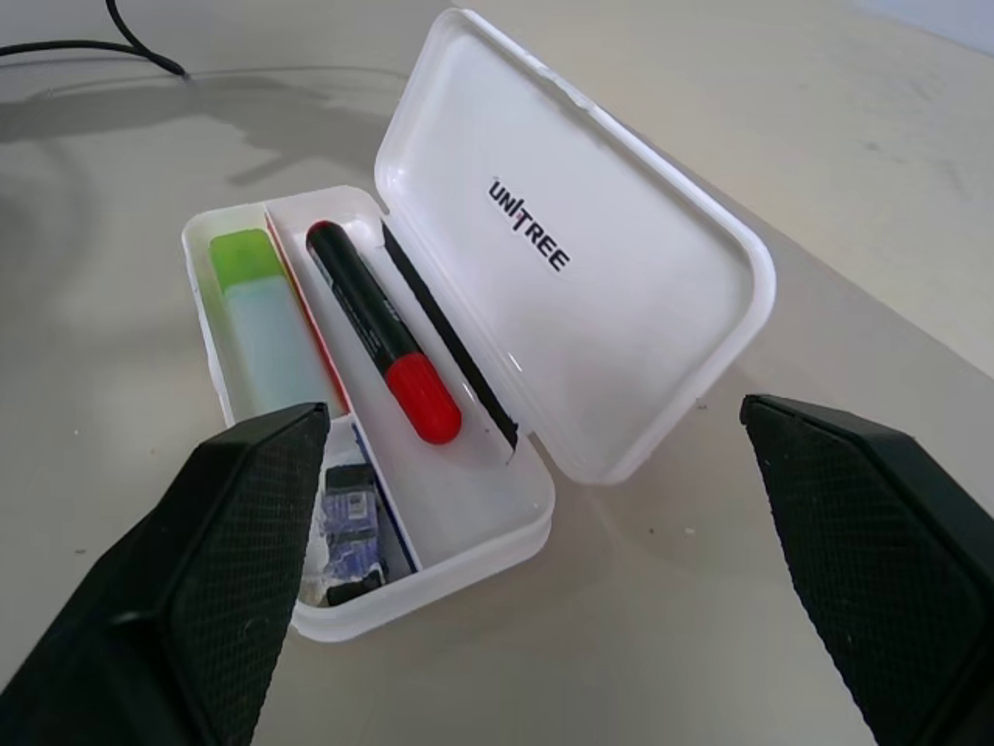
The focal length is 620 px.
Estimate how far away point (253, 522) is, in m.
0.071
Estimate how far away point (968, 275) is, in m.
0.323
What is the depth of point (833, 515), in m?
0.077
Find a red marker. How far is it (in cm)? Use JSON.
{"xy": [381, 328], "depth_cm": 25.3}
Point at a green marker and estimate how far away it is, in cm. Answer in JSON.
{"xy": [266, 319], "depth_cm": 25.8}
